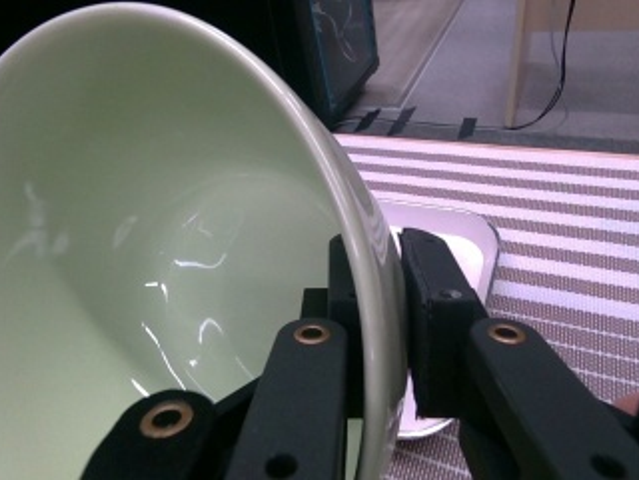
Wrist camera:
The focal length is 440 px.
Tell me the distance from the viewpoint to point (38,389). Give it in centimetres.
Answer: approximately 15.4cm
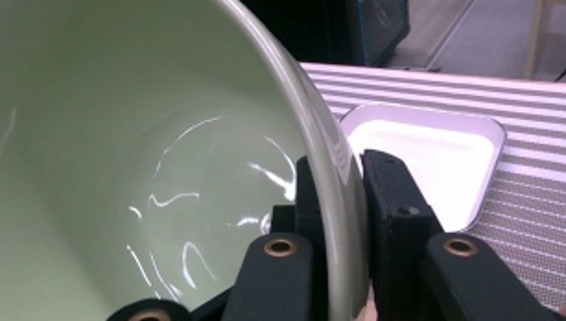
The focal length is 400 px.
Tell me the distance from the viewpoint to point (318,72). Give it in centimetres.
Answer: approximately 53.2cm
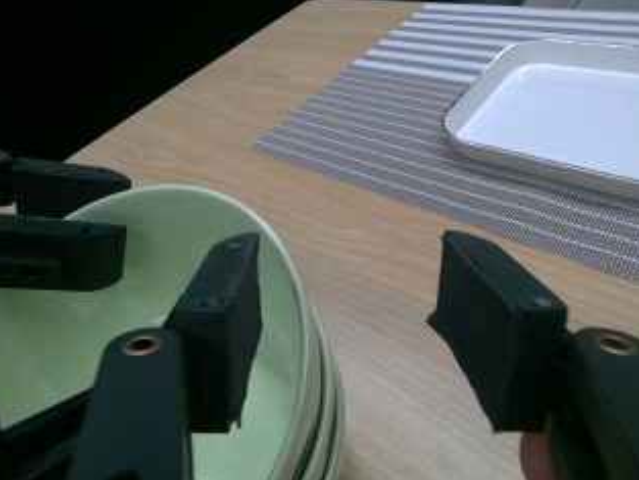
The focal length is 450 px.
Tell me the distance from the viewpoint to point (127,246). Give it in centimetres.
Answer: approximately 16.0cm
